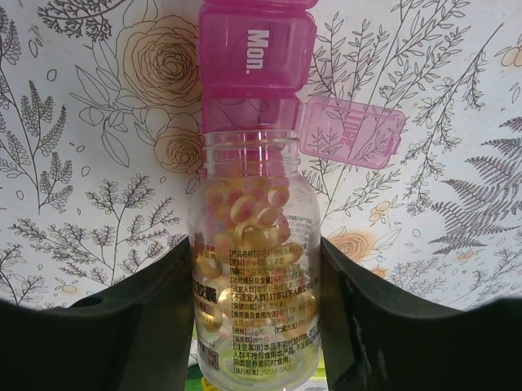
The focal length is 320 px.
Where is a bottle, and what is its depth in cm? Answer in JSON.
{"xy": [254, 234], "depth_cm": 10.6}
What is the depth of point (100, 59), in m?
0.123
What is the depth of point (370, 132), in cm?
16.8
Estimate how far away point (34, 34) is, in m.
0.114
